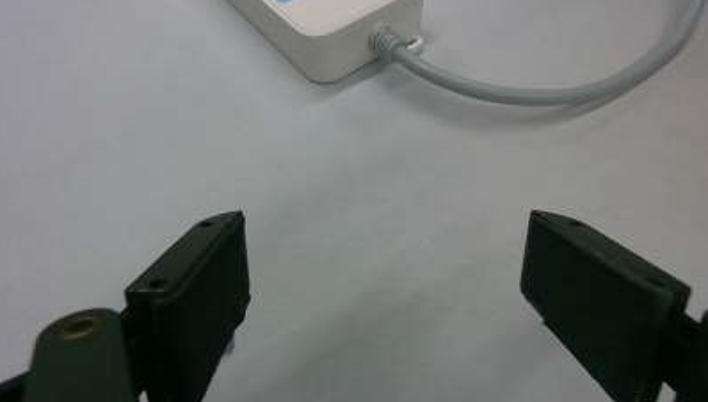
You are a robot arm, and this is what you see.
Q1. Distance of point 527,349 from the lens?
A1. around 0.123 meters

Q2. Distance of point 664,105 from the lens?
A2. around 0.171 meters

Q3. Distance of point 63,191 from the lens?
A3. around 0.174 meters

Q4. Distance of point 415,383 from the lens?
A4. around 0.120 meters

